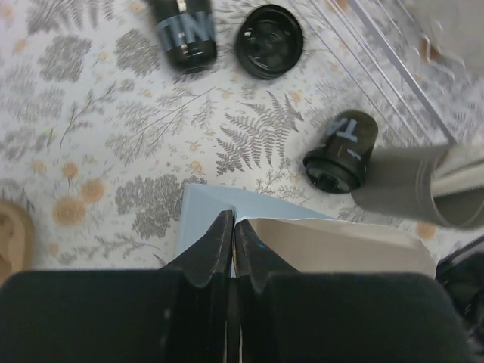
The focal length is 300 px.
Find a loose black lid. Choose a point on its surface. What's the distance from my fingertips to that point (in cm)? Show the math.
Where the fingertips would meet: at (233, 220), depth ≈ 14.9 cm
Loose black lid: at (269, 42), depth ≈ 40.2 cm
Ahead = object depth - fingertip depth = 40.2 - 14.9 = 25.3 cm
Right of the fingertips ≈ 4.7 cm
Down from the fingertips ≈ -21.1 cm
Distance = √(ahead² + right² + down²) = √(25.3² + 4.7² + (-21.1)²) = 33.3 cm
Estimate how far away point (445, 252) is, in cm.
51.9
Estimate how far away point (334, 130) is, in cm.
40.4
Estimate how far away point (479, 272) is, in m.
0.524
